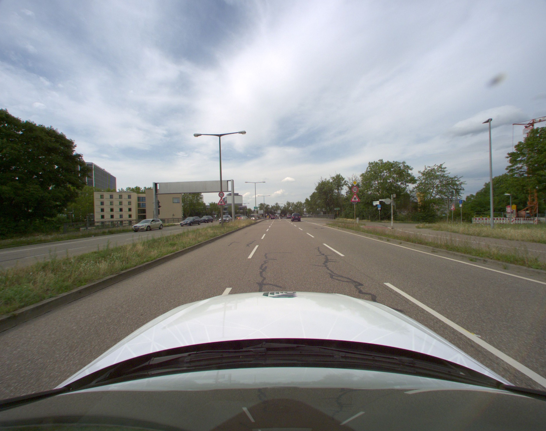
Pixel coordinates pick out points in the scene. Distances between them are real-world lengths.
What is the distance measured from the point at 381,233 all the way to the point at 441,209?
28.8 meters

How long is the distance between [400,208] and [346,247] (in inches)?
1341

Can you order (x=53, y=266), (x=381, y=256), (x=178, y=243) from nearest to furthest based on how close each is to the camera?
(x=53, y=266), (x=381, y=256), (x=178, y=243)

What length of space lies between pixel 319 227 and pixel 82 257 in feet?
62.4

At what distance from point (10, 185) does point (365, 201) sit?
142 ft

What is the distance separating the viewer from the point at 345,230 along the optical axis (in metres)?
17.8

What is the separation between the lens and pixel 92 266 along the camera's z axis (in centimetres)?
511

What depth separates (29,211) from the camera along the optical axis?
23.3m

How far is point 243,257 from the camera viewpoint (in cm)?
736

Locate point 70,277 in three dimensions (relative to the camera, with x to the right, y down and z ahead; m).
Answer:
(-4.45, 1.35, 4.41)

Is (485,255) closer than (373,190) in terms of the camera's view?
Yes

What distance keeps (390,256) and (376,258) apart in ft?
2.17

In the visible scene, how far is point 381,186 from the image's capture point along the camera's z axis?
118ft

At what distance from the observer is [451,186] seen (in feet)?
105

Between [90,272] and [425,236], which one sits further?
[425,236]

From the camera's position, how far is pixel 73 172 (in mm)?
23133

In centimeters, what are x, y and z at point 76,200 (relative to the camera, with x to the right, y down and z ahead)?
(-2413, -159, 2466)

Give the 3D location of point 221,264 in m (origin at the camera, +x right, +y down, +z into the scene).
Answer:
(-1.75, 1.55, 6.42)

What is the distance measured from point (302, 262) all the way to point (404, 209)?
35.2 meters

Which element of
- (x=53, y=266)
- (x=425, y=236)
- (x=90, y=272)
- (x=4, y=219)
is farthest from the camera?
(x=4, y=219)

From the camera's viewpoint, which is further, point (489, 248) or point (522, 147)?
point (522, 147)

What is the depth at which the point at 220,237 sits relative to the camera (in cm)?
1463

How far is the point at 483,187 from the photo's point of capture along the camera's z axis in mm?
60810
